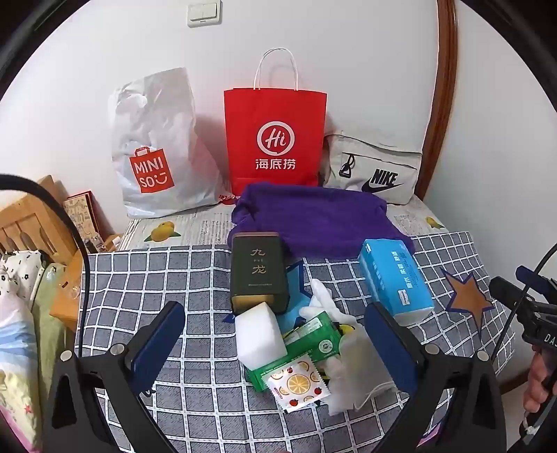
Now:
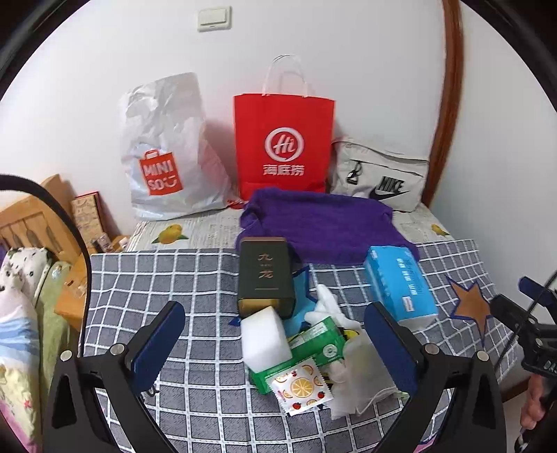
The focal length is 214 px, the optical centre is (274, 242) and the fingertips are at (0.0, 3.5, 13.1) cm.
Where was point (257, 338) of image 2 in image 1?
[252, 335]
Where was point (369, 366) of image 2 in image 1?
[365, 361]
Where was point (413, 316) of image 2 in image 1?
[409, 309]
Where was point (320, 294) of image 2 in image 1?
[314, 288]
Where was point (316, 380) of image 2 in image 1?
[312, 376]
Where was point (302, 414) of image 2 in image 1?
[300, 410]
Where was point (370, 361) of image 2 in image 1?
[367, 357]
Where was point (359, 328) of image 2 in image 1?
[354, 322]
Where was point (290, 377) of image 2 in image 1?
[286, 374]
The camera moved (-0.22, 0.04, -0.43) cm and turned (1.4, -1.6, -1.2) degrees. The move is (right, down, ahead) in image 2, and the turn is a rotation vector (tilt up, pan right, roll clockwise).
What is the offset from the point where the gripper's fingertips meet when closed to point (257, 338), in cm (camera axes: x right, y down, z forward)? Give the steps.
Match in image 1: (252, 335)
Lens distortion: small
Without the rotation = (252, 335) rotated by (-1.4, 1.6, 1.2) degrees = (256, 341)
Parallax in y = 341 - 338 = 3 px, too small to triangulate
Estimated depth ≈ 23.6 cm
Right of the camera ≈ -2.1 cm
Down from the camera ≈ 11.5 cm
From the fingertips = (right, down, depth) - fingertips = (-2.1, 11.5, 23.6) - (0.0, 3.5, 13.1) = (-2.1, 8.0, 10.5) cm
If I closed now, would that point be between the fingertips? no
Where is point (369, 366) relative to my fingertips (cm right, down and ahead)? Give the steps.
Match in image 1: (365, 361)
Lens distortion: too large to triangulate
Estimated depth ≈ 21.3 cm
Right of the camera ≈ 11.6 cm
Down from the camera ≈ 15.3 cm
From the fingertips = (right, down, depth) - fingertips = (11.6, 15.3, 21.3) - (0.0, 3.5, 13.1) = (11.6, 11.8, 8.2) cm
If I closed now, would that point be between the fingertips? no
